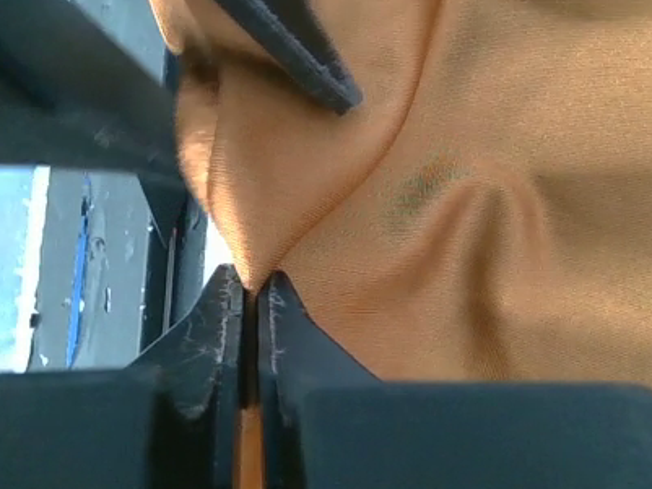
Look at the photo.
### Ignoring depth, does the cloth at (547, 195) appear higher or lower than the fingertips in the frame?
Higher.

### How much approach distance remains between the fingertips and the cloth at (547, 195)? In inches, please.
1.2 in.

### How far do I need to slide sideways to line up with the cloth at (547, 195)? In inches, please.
3.1 in to the right.

